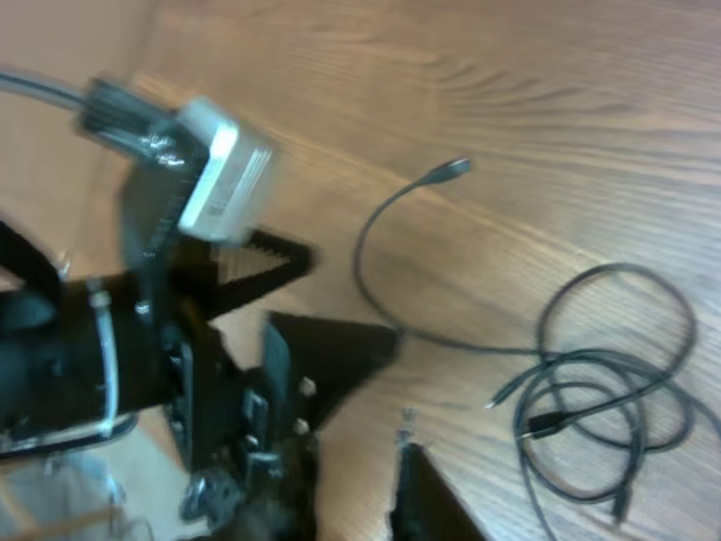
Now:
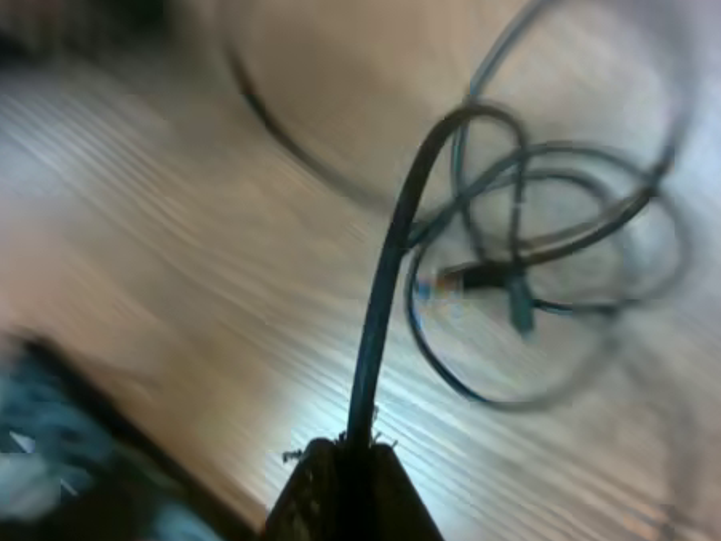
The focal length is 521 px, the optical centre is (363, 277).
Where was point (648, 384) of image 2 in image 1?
[611, 440]
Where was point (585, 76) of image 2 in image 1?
[535, 262]
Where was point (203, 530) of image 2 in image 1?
out of view
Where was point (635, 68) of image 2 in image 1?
[560, 255]
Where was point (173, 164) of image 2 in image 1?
hidden
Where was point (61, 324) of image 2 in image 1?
hidden
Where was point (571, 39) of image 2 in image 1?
[524, 244]
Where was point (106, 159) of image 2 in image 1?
hidden
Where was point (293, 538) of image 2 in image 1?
on the gripper
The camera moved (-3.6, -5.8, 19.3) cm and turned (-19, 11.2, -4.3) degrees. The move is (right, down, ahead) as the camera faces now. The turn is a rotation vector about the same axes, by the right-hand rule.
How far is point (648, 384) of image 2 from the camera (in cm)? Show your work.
In image 1: (611, 440)
Lens distortion: small
With the camera's turn undone = (611, 440) rotated by (19, -11.2, 4.3) degrees = (481, 270)
Disparity in x = 481 − 648 = -167 px
Pixels from centre = 481 − 363 = 118 px
Depth = (focal length × move right − pixels from centre × move ahead) ÷ disparity = (521 × (-3.6) − 118 × 19.3) ÷ (-167) = (-1875.6 − 2277.4) ÷ (-167) = -4153 ÷ (-167) = 24.9 cm
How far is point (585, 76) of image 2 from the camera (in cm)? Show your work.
In image 1: (535, 262)
Lens distortion: small
With the camera's turn undone = (535, 262) rotated by (19, -11.2, 4.3) degrees = (441, 95)
Disparity in x = 441 − 585 = -144 px
Pixels from centre = 441 − 363 = 78 px
Depth = (focal length × move right − pixels from centre × move ahead) ÷ disparity = (521 × (-3.6) − 78 × 19.3) ÷ (-144) = (-1875.6 − 1505.4) ÷ (-144) = -3381 ÷ (-144) = 23.5 cm
